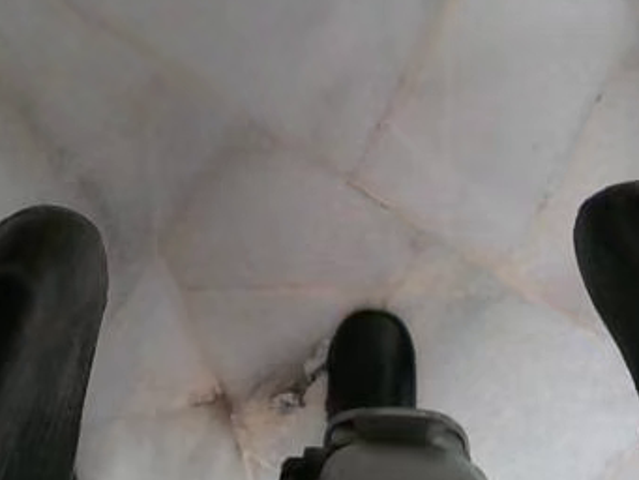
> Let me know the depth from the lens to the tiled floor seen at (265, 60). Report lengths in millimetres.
It's about 649 millimetres away.
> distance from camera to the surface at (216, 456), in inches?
That's 25.5 inches.
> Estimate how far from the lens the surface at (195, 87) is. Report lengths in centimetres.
Close to 65.2 centimetres.
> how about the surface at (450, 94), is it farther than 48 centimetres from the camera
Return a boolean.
True
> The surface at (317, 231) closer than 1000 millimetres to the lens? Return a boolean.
True
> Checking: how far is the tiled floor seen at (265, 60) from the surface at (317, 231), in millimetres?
That's roughly 155 millimetres.
